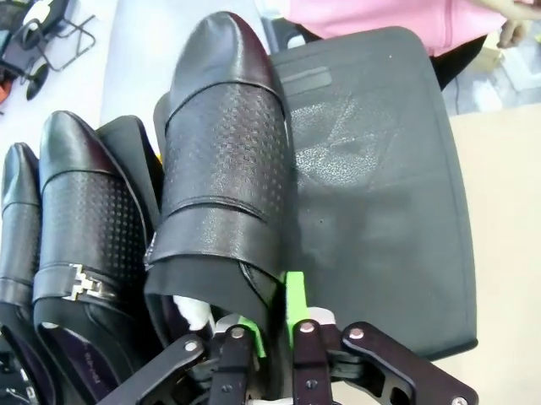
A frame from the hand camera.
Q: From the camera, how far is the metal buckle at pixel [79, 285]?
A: 162 mm
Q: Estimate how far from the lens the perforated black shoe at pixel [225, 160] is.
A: 144 mm
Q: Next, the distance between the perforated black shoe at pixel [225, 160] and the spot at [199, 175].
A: 14 mm
